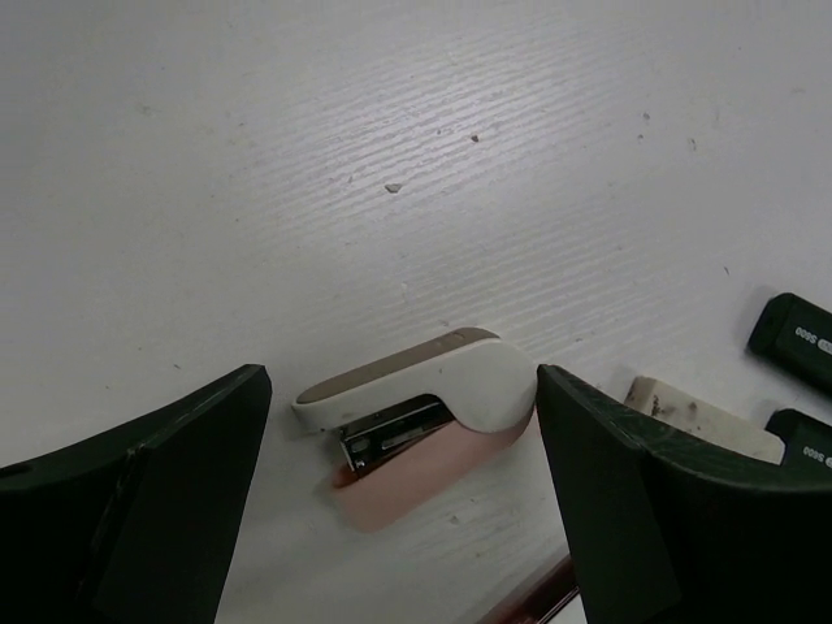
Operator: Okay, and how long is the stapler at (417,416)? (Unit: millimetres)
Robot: About 58 mm
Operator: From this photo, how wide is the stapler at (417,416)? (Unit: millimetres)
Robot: About 39 mm
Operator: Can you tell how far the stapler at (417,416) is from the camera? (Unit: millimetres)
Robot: About 140 mm
